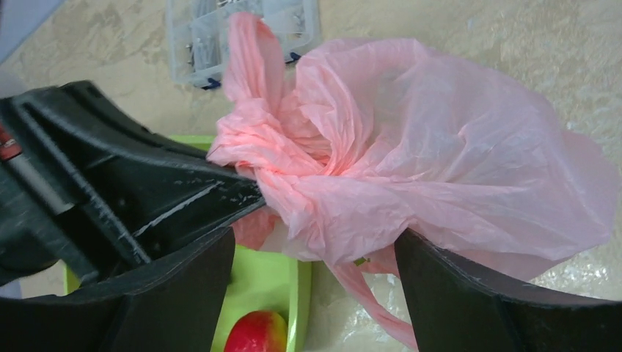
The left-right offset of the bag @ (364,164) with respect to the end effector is 2.5 centimeters right.
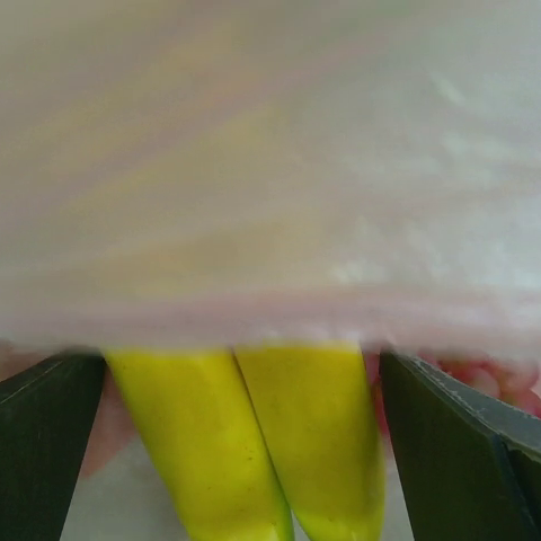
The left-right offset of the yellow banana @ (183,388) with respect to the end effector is 1.3 centimeters left.
